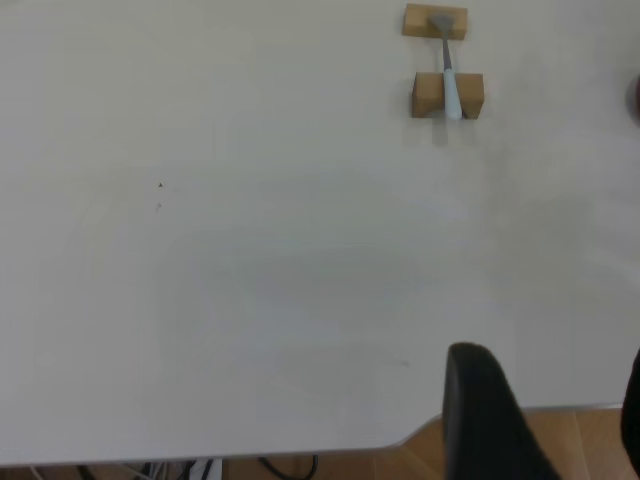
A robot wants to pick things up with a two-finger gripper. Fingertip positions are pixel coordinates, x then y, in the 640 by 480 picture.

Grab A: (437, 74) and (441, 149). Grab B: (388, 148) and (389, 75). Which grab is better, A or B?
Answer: A

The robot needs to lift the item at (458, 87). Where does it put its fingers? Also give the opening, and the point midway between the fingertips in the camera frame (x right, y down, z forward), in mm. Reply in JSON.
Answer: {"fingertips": [[398, 101], [490, 120]], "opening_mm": 86, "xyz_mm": [108, -127, 567]}

